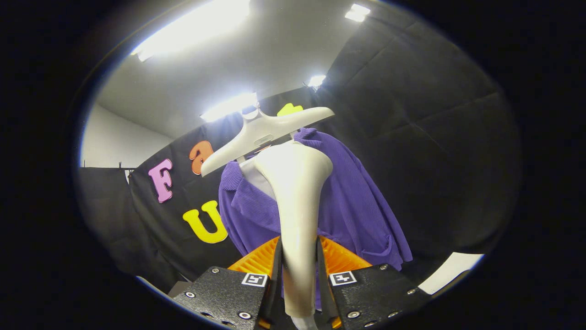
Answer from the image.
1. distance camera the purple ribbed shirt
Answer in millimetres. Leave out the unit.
282
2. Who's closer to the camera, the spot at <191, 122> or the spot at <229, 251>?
spot at <229, 251>
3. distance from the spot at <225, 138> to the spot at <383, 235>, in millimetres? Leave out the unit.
1038
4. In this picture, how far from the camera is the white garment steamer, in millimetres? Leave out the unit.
130
